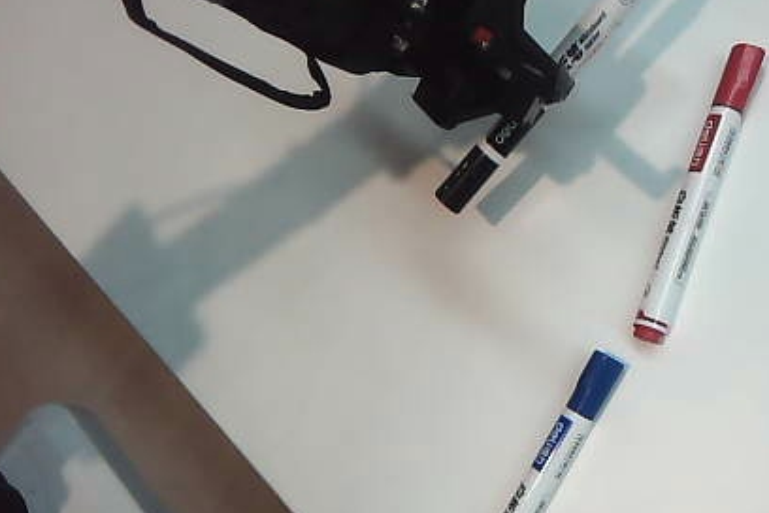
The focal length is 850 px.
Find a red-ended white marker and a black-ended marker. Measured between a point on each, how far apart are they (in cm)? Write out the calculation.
Red-ended white marker: at (713, 148), depth: about 39.6 cm
Black-ended marker: at (589, 34), depth: about 38.0 cm
Gap across the image: about 7.5 cm
Depth gap = 39.6 - 38.0 = 1.6 cm
Straight-line distance = sqrt(gap across the image^2 + depth gap^2) = sqrt(7.5^2 + 1.6^2) = 7.7 cm
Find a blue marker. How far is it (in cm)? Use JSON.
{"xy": [538, 487], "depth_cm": 40.5}
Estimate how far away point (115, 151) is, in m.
0.54
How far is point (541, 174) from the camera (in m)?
0.44
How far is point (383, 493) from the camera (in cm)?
44.5
